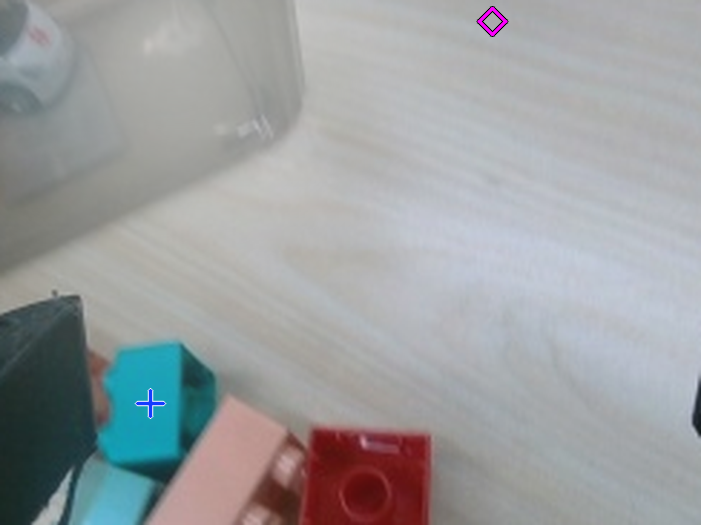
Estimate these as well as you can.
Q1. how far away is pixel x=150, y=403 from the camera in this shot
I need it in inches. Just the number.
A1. 6.4

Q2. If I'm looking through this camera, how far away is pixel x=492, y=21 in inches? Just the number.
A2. 10.0

